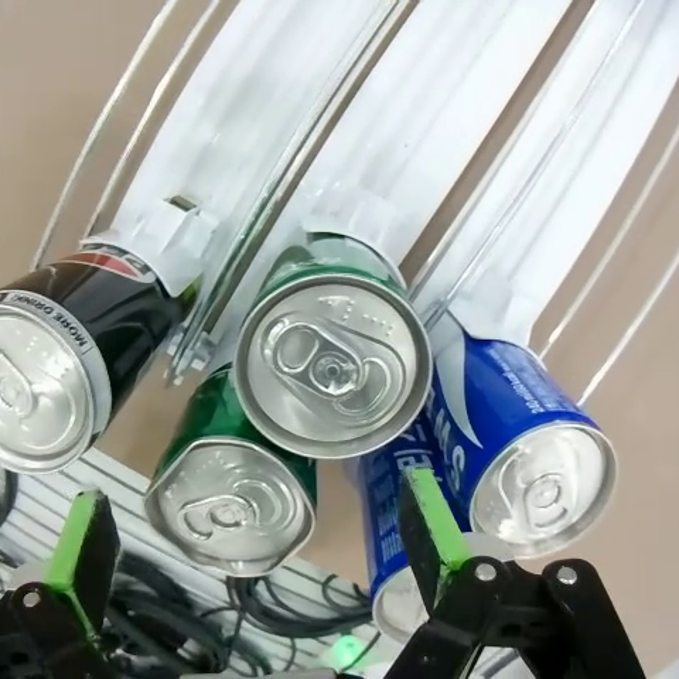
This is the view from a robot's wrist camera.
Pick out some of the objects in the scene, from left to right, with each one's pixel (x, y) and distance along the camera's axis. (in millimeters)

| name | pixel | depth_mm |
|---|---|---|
| green can | [238, 504] | 141 |
| green can | [333, 358] | 127 |
| blue can | [398, 608] | 157 |
| blue can | [528, 468] | 138 |

